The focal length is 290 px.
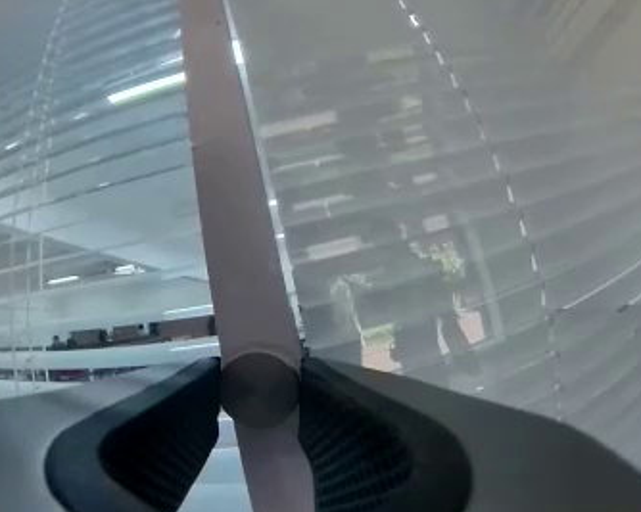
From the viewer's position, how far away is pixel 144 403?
0.202ft

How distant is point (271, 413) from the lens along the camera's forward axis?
0.355 feet

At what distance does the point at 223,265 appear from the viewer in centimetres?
11.2

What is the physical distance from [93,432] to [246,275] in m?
0.080

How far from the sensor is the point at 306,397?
0.106 metres

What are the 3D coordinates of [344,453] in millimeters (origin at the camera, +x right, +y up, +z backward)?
(9, -60, -83)

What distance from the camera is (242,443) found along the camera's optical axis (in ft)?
0.353

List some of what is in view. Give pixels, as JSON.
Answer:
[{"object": "pale tilt wand", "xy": [231, 196]}]

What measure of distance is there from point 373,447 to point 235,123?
13.7 centimetres

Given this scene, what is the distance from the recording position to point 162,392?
0.229 ft

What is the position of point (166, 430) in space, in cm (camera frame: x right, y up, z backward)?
(-4.0, -4.9, -6.7)

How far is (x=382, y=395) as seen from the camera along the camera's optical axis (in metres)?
0.077

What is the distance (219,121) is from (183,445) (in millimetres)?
134

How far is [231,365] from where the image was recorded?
105 millimetres
